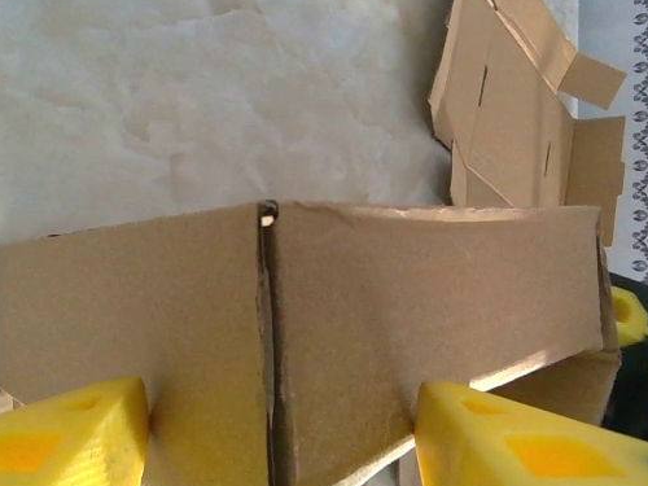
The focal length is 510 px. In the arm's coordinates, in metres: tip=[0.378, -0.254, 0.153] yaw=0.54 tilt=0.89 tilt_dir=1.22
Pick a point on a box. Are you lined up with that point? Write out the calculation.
Box: at (281, 331)
Going straight down, the gripper lands at: (282, 405)
Offset right in the image ≈ -0.014 m
Offset up in the image ≈ 0.016 m
Image right, in the arm's axes = (cos(yaw), sin(yaw)) = (cos(0.54), sin(0.54)) = (0.858, 0.514)
Image up, in the arm's axes = (-sin(yaw), cos(yaw)) = (-0.514, 0.858)
Move = offset right * image right + offset up * image up = -0.014 * (0.858, 0.514) + 0.016 * (-0.514, 0.858) = (-0.020, 0.007) m
New position = tip + move = (0.378, -0.254) + (-0.020, 0.007) = (0.358, -0.247) m
Length of the move = sqrt((-0.020)^2 + 0.007^2) = 0.021 m
Lined up (within 0.02 m)? 0.021 >= 0.02, so no
